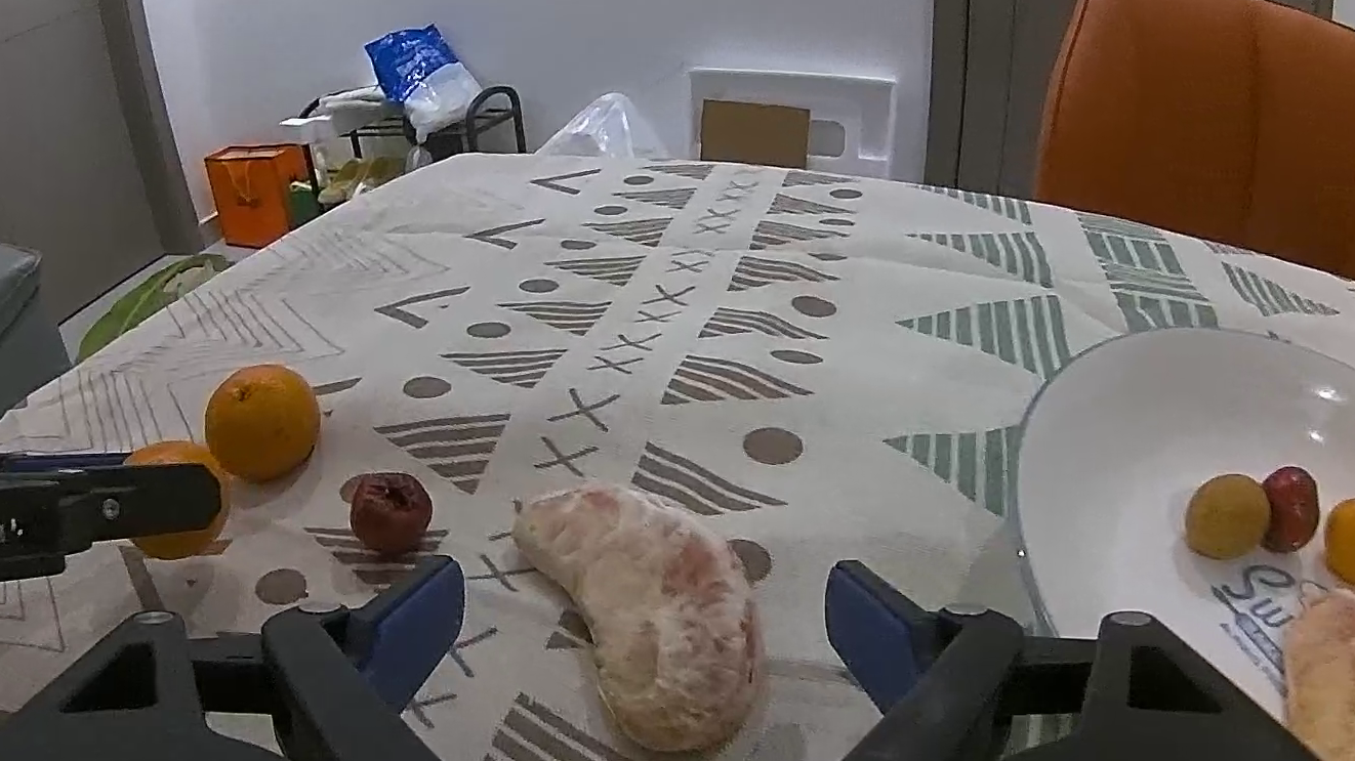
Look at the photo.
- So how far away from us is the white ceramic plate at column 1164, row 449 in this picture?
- Looks like 20.1 centimeters.
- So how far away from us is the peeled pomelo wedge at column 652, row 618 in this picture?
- Looks like 17.6 centimeters.
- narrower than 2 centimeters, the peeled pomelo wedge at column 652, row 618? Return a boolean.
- False
